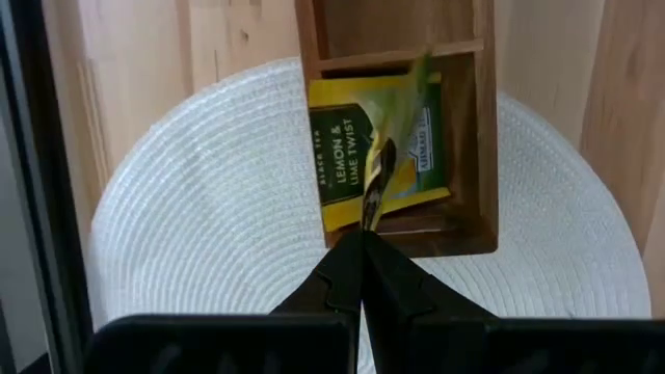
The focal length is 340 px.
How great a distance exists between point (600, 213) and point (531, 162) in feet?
0.160

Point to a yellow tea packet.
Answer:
[379,170]

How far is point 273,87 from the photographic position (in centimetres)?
19.5

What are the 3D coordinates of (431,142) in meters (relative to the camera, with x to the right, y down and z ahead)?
(0.046, -0.022, 0.159)

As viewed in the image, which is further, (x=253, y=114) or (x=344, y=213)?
(x=253, y=114)

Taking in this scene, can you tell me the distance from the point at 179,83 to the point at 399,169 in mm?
146

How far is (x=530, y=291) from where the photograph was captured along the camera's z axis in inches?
7.95

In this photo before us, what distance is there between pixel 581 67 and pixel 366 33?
0.113 m

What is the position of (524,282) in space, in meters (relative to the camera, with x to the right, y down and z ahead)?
(0.114, 0.055, 0.201)

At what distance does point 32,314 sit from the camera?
0.255 meters

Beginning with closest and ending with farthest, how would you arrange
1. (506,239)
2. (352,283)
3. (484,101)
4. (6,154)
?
(352,283) < (484,101) < (506,239) < (6,154)

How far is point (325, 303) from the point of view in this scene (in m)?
0.061

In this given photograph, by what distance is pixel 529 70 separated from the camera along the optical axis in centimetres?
17.7

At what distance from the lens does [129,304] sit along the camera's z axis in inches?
9.63

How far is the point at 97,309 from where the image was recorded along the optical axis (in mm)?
250

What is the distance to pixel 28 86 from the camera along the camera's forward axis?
0.208m

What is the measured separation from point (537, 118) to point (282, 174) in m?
0.147

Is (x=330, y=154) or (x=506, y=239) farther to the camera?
(x=506, y=239)
